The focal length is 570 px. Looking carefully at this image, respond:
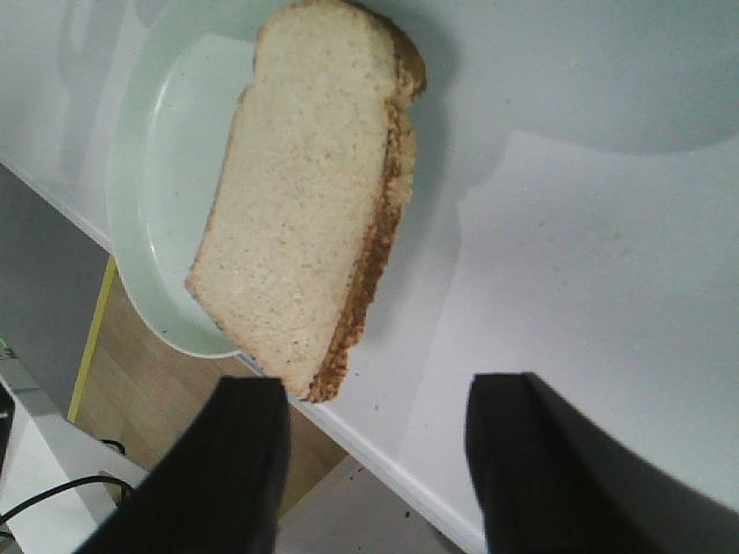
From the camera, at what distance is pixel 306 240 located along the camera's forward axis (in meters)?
0.208

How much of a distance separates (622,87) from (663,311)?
7.1 cm

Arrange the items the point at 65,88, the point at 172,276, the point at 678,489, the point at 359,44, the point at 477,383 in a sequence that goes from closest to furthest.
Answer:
the point at 678,489
the point at 477,383
the point at 359,44
the point at 172,276
the point at 65,88

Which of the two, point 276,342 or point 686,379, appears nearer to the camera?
point 686,379

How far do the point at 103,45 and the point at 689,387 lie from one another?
391 mm

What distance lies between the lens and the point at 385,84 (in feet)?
0.607

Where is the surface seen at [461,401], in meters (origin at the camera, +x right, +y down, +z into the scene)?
(0.035, 0.050, 0.208)

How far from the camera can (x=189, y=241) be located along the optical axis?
305 mm

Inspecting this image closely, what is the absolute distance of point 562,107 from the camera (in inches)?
7.51

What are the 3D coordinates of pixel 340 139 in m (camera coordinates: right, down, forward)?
(-0.009, -0.044, 0.201)

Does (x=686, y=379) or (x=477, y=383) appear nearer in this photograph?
(x=477, y=383)

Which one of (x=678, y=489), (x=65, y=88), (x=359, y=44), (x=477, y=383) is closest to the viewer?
(x=678, y=489)

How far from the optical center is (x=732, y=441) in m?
0.157

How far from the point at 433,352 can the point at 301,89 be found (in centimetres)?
11.2

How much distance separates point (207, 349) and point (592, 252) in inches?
7.06

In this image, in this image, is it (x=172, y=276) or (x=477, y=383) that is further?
(x=172, y=276)

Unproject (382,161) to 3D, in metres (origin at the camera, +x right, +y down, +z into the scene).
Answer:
(0.005, -0.033, 0.185)

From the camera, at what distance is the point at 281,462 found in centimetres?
10.0

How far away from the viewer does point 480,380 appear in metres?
0.111

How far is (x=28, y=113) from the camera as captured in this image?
0.453m

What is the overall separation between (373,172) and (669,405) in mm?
114

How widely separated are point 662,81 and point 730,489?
4.68 inches

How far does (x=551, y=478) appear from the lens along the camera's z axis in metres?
0.085
